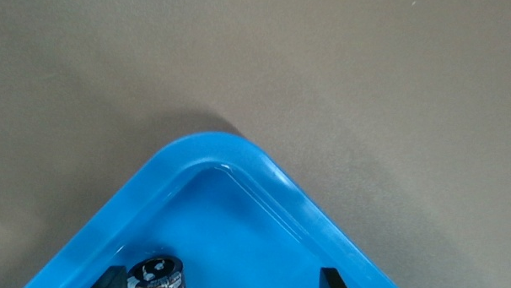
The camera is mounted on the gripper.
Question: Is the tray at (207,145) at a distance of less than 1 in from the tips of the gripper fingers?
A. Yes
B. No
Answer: B

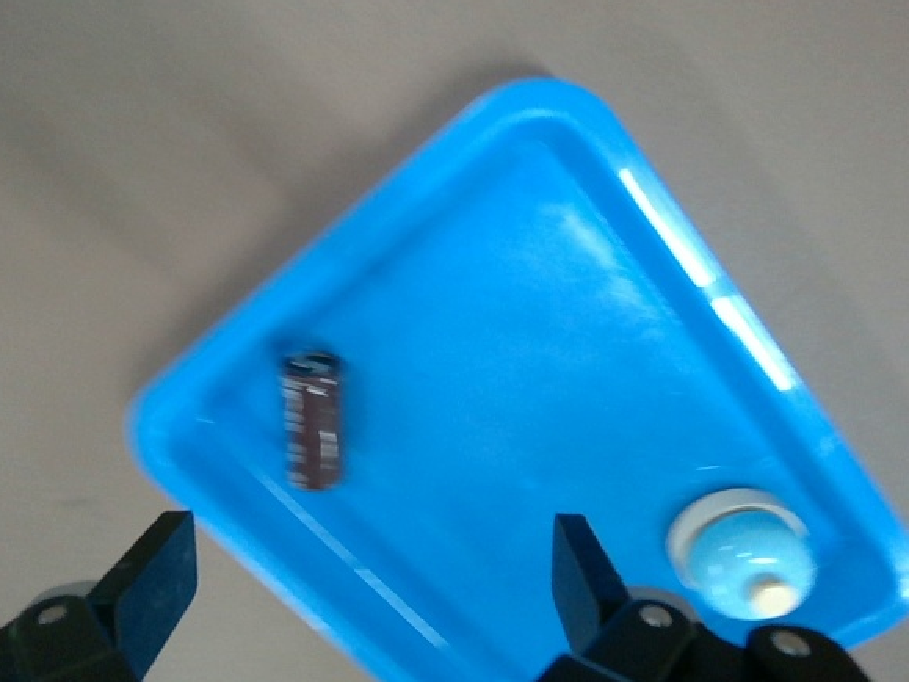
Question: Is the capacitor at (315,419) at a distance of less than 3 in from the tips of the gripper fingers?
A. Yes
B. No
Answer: B

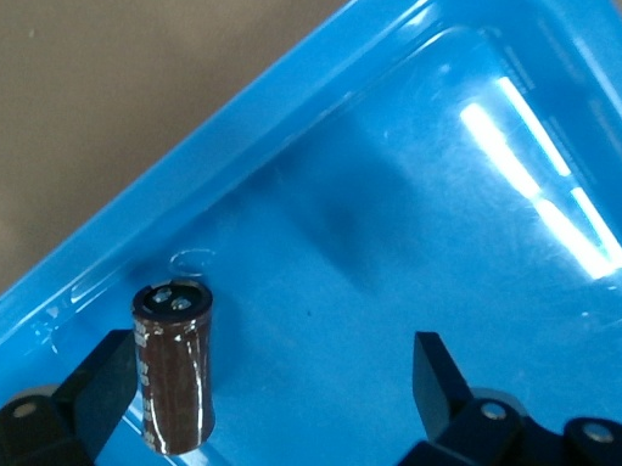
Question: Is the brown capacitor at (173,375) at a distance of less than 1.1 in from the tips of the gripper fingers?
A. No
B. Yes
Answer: A

